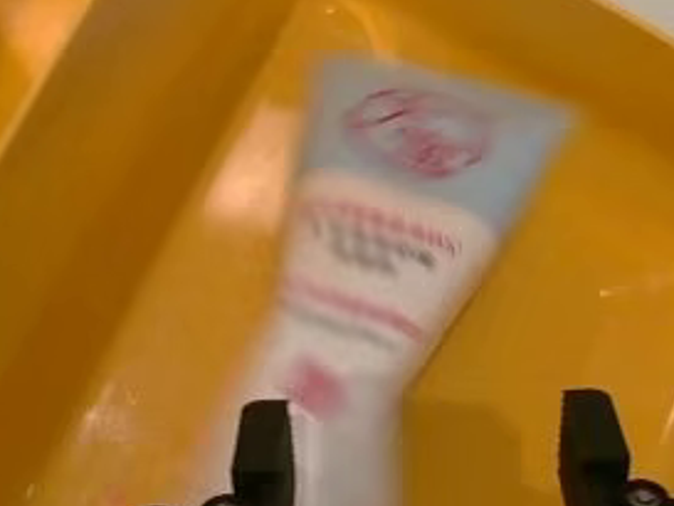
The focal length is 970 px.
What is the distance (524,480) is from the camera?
0.281m

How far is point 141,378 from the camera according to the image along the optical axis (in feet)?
0.889

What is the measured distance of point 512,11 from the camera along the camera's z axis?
268 mm

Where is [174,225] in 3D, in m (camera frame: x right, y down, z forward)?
(-0.045, -0.007, 0.278)

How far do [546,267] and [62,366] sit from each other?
14.1cm

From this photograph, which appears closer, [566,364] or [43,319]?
[43,319]

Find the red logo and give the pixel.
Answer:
(418,129)

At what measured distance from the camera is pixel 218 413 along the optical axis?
0.272 meters

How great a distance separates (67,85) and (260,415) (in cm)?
6.9

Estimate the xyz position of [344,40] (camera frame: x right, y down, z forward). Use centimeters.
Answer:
(0.3, -6.3, 29.4)

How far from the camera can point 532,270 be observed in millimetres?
290

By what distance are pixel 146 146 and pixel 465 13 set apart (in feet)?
0.322

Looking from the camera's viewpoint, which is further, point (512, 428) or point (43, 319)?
point (512, 428)

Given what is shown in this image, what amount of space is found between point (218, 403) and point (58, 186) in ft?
0.308

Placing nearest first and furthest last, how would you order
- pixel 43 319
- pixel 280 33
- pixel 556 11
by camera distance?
pixel 43 319 < pixel 556 11 < pixel 280 33

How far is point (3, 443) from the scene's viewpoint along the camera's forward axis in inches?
9.54

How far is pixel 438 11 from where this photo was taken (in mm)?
284

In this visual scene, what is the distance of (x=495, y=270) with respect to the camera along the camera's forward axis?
0.948ft
